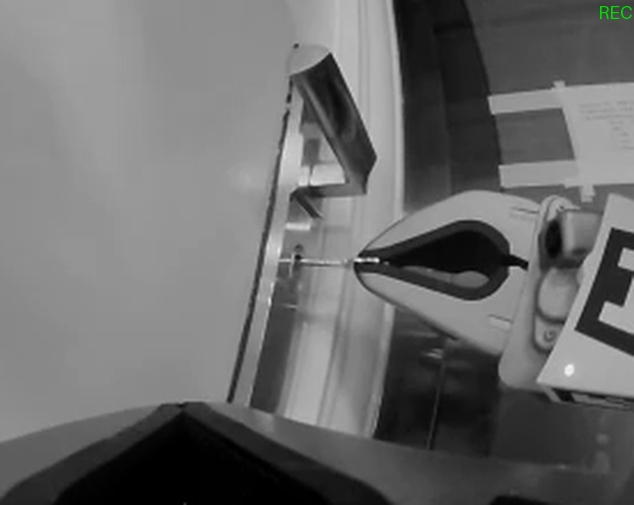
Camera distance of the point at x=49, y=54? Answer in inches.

Approx. 3.6 inches.

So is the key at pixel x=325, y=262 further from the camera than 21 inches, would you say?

No.

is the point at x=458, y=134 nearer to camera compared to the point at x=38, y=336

No.

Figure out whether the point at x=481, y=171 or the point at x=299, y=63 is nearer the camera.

The point at x=299, y=63.

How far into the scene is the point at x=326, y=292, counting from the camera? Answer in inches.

Approx. 12.2 inches.

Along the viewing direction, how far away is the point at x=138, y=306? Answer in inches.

Approx. 5.6 inches.

